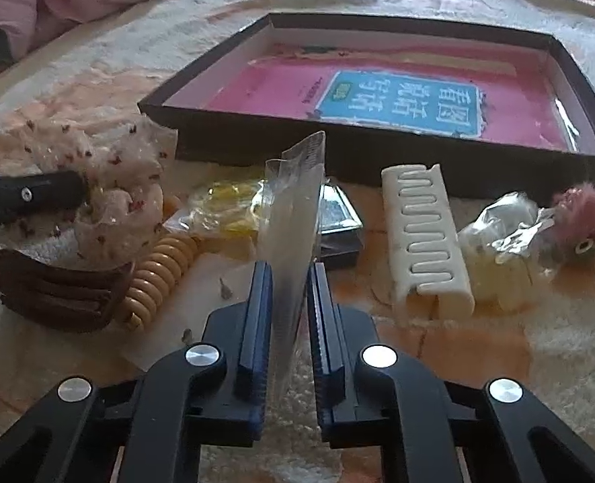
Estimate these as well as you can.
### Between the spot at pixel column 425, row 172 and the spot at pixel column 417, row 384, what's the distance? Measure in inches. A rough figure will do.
5 in

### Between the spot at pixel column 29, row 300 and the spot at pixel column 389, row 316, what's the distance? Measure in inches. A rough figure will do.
6 in

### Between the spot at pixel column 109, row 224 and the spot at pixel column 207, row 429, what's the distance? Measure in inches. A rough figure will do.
5 in

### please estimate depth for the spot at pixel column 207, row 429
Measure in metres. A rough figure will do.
0.07 m

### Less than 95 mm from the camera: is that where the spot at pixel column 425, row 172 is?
no

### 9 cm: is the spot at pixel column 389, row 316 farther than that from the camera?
yes

